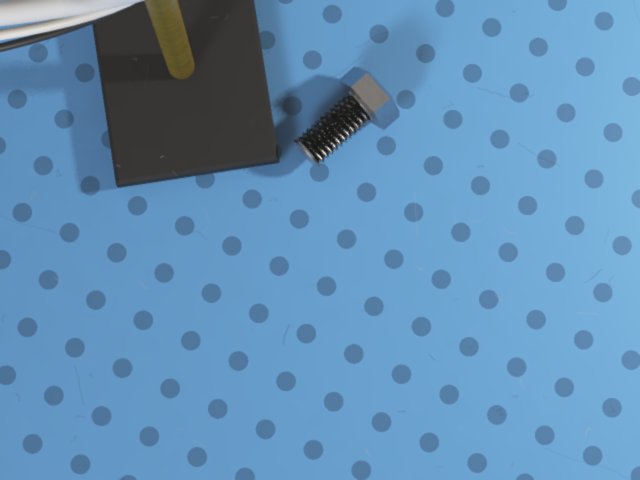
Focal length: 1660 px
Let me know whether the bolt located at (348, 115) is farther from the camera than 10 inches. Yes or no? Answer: yes
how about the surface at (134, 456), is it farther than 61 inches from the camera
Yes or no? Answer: no
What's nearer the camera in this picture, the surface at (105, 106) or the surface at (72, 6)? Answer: the surface at (72, 6)
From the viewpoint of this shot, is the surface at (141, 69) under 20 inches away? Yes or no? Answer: no
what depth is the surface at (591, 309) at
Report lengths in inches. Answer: 34.9 inches
